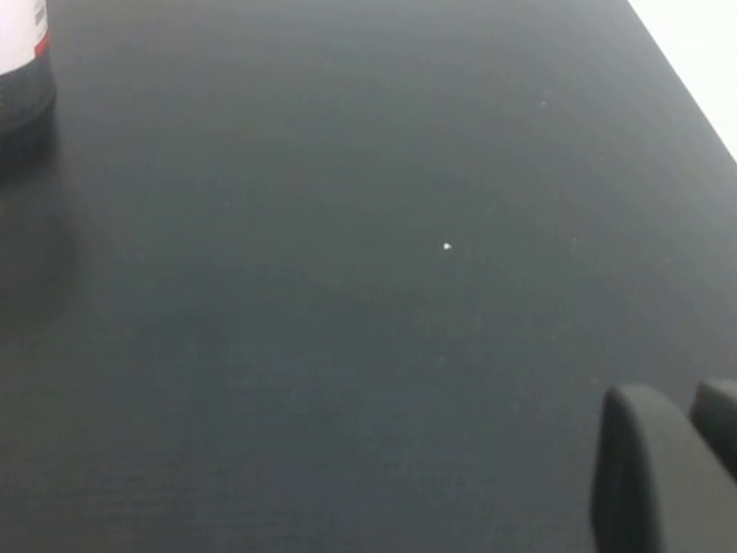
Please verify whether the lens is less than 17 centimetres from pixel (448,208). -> no
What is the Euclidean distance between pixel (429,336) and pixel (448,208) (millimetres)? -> 76 millimetres
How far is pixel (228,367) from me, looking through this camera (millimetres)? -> 298 millimetres
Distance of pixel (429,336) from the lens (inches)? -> 12.7 inches
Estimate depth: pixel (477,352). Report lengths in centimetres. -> 32.0 centimetres
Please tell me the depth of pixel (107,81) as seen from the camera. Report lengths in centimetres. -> 41.5 centimetres
